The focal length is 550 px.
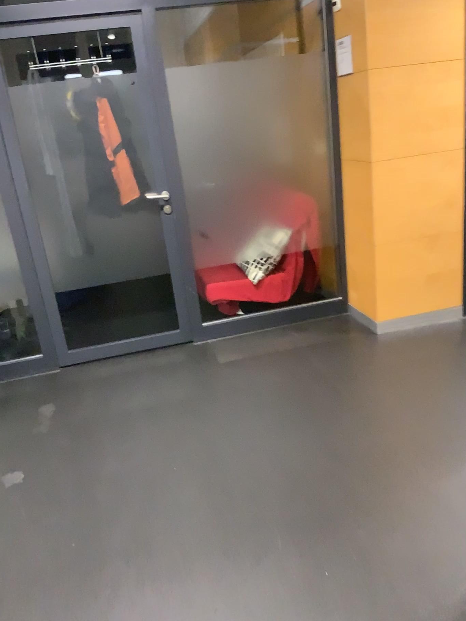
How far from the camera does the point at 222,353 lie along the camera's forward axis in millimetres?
3530

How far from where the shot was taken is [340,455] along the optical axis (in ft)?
7.73

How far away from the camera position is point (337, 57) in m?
3.34

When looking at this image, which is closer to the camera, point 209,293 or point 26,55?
point 26,55

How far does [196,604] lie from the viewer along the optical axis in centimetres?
171

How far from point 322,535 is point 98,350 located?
2188 millimetres

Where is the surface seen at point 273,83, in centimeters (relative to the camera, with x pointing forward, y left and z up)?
(341, -25, 142)

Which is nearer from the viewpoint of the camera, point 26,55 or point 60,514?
point 60,514

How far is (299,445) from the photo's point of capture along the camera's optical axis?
2468 millimetres

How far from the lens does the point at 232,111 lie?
3.40 m

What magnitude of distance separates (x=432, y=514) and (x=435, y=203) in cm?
203

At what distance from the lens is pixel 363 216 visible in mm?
3422

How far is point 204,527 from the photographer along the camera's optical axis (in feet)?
6.67

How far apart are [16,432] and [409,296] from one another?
246cm

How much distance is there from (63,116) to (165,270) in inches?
44.5

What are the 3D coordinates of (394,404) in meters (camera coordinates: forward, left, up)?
(2.69, -0.79, -0.46)

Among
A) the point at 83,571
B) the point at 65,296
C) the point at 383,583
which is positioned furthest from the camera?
the point at 65,296

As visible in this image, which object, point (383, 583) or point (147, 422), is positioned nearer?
point (383, 583)

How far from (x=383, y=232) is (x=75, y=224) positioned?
6.24ft

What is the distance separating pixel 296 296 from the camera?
405 centimetres

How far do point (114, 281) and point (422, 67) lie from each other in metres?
2.25

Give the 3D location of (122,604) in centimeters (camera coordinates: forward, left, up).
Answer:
(174, 35, -93)

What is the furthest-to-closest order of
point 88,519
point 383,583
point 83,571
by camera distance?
1. point 88,519
2. point 83,571
3. point 383,583
